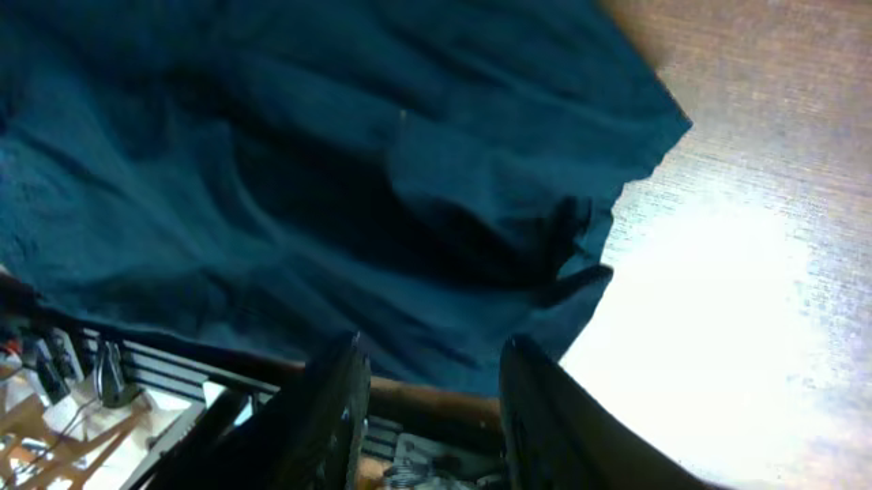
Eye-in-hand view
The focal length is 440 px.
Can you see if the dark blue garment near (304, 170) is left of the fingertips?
Yes
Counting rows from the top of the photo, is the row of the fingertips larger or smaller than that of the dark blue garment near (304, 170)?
The row number is larger for the fingertips.
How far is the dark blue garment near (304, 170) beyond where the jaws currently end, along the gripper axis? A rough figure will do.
16 centimeters ahead.
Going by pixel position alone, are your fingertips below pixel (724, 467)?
No.
